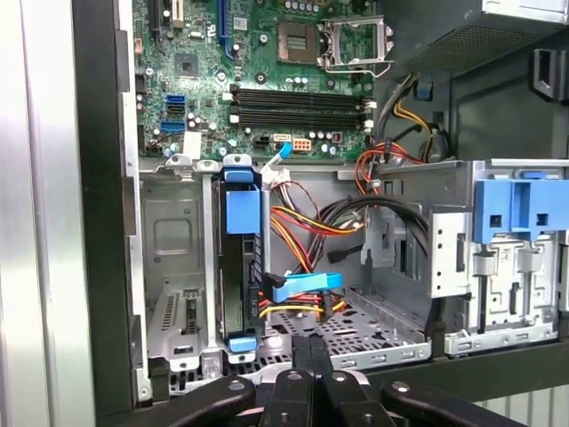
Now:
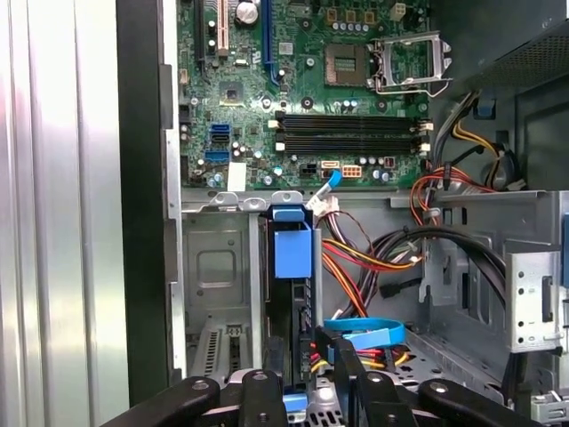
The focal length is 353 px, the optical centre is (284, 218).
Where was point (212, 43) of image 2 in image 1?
[166, 13]
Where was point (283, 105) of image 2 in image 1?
[237, 79]
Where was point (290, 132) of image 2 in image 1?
[244, 105]
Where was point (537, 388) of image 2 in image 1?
[451, 327]
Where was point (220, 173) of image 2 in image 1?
[175, 143]
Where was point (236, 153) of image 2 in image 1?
[192, 124]
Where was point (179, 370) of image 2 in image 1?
[138, 318]
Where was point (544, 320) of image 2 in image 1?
[457, 270]
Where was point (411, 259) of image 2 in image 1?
[353, 225]
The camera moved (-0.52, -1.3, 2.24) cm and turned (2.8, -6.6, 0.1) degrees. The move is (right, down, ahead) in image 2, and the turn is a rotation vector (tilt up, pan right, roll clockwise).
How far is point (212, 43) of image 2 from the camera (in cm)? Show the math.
Same point in image 1: (166, 13)
Lens distortion: small
Corrected for the turn = (166, 13) rotated by (-2.8, 6.6, -0.1) degrees = (212, 41)
Shift in y = 41 − 43 = -2 px, too small to triangulate
Depth by eye ≈ 31.1 cm
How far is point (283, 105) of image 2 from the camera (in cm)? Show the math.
Same point in image 1: (237, 79)
Lens distortion: small
Corrected for the turn = (237, 79) rotated by (-2.8, 6.6, -0.1) degrees = (278, 100)
Shift in x = 278 − 283 = -5 px, too small to triangulate
Depth by eye ≈ 32.9 cm
